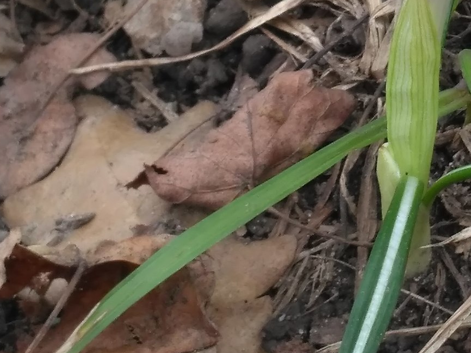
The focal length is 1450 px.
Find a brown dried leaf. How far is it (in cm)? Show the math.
Position in the image: (251, 142)
Edge pixels: (160, 196), (346, 91)
Apparent size = sqrt((346 - 160)^2 + (196 - 91)^2) = 214 px
Physical size ≈ 3.7 cm
Distance = focal length * physical size / apparent size = 1450 * 3.7 / 214 = 25.1 cm
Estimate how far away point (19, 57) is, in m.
0.275
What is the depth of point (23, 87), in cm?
27.0
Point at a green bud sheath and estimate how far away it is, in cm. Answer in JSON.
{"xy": [412, 83], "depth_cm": 21.1}
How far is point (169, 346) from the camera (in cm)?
22.9
